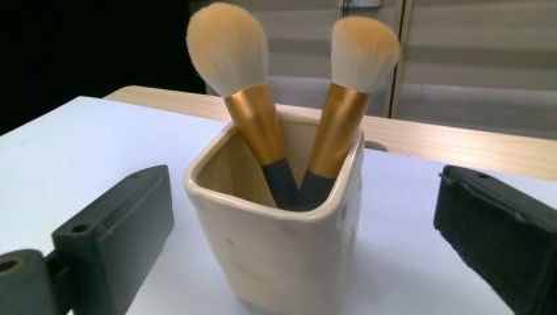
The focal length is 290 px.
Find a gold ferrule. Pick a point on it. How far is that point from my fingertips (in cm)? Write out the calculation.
Where the fingertips would meet: pixel (300, 178), depth ≈ 11.2 cm
Gold ferrule: pixel (347, 101), depth ≈ 13.4 cm
Forward = object depth - fingertip depth = 13.4 - 11.2 = 2.2 cm
Right of the fingertips ≈ 2.4 cm
Down from the fingertips ≈ -3.5 cm
Distance = √(forward² + right² + down²) = √(2.2² + 2.4² + (-3.5)²) = 4.8 cm
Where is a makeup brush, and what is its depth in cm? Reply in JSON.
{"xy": [225, 37], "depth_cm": 14.7}
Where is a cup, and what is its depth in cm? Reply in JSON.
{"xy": [283, 251], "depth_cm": 13.2}
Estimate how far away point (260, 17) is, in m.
1.396
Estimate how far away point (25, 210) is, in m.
0.305
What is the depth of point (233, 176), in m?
0.187
